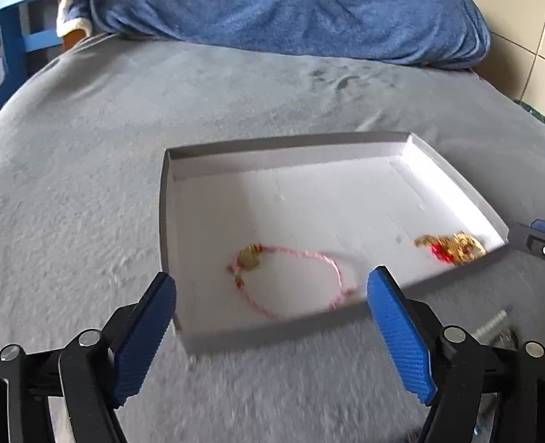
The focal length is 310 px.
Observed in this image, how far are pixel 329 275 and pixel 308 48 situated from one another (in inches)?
29.16

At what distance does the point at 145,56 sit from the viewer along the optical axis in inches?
23.51

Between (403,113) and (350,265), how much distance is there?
0.36m

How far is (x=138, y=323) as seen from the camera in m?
0.08

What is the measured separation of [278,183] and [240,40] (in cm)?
62.8

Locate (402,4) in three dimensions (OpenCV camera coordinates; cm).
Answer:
(40.7, -66.0, 71.0)

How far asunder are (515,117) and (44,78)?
3.560 ft

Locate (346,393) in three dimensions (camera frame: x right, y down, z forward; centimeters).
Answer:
(4.5, 10.8, 16.6)

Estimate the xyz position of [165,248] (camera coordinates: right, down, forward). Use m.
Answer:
(-0.072, 0.019, 0.197)

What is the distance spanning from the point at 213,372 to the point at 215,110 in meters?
0.35

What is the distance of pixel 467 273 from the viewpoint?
0.22 meters

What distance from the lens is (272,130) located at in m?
0.39

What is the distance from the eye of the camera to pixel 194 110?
0.41m

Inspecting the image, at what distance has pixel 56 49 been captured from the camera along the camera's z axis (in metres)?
1.19

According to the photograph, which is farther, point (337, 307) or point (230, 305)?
point (230, 305)

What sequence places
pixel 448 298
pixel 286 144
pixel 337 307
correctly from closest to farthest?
pixel 337 307 → pixel 448 298 → pixel 286 144

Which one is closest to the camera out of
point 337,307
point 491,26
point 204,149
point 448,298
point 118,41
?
point 337,307

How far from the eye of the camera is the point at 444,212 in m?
0.29

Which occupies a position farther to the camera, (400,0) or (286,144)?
(400,0)

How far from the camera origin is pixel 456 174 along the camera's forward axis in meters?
0.29

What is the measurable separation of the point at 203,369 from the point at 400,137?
0.33 metres

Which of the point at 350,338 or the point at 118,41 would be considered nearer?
the point at 350,338

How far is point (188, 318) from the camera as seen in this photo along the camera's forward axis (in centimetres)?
19.4
